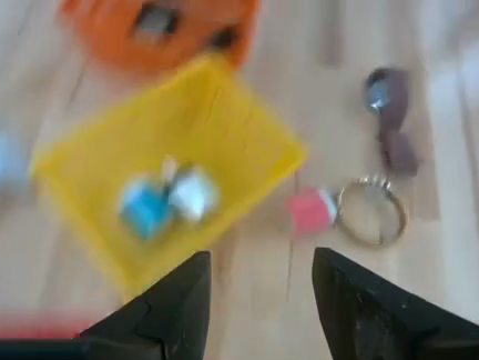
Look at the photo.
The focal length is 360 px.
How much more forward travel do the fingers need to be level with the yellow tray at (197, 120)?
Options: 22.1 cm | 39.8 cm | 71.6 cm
22.1 cm

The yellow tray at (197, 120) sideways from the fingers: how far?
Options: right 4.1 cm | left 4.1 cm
left 4.1 cm

